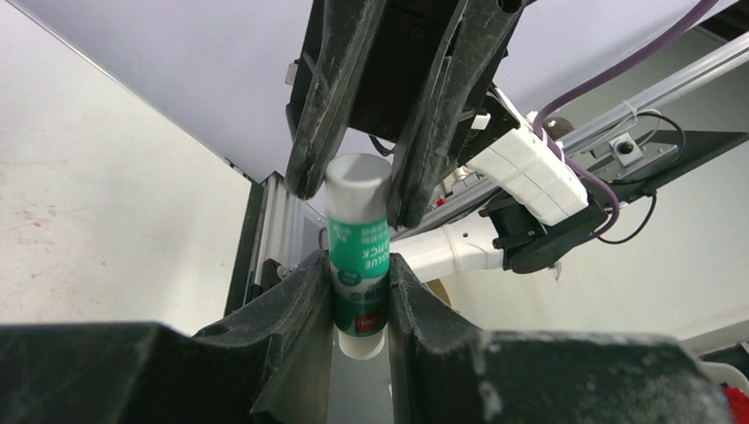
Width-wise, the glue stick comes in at 2 cm.
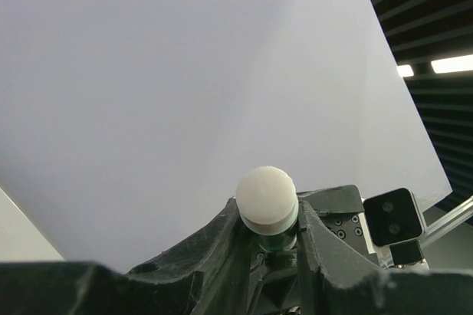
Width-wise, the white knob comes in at 2 cm.
